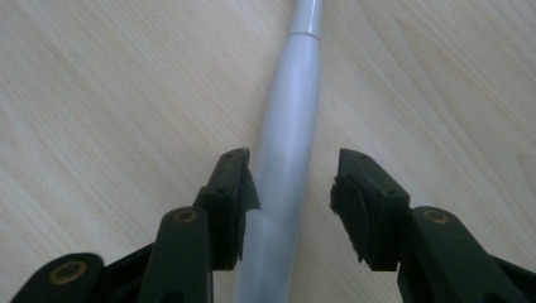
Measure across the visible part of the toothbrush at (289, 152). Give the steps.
Actual span ~ 2.2 cm
Opposite edges: (260, 148), (310, 156)
Apparent span = sqrt((310 - 260)**2 + (156 - 148)**2) = 51 px
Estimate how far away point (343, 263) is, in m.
0.14
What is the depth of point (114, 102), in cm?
14.2
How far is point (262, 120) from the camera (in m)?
0.14
